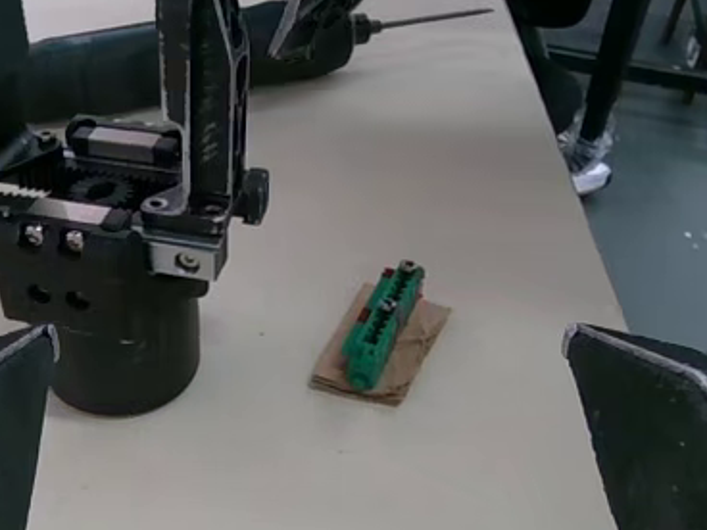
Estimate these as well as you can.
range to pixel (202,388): 218 millimeters.
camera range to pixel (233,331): 239 millimeters.
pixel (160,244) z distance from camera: 173 millimeters.
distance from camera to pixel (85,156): 200 millimeters.
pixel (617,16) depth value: 969 millimeters.
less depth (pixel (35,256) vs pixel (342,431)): Pixel (35,256).
